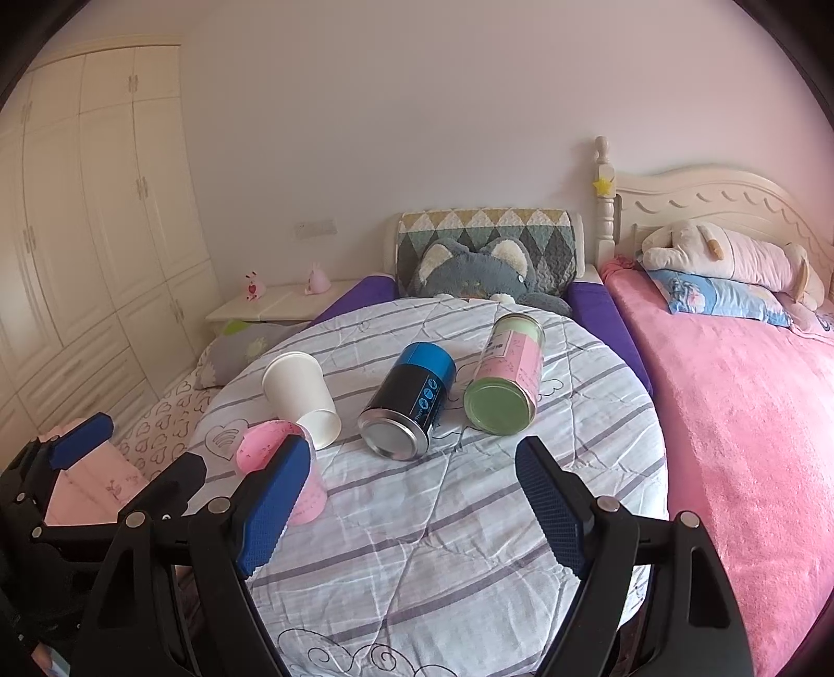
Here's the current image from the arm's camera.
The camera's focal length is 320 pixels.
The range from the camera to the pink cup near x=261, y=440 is 0.24 m.
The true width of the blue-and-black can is 0.06 m.
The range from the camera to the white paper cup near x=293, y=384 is 0.31 m.
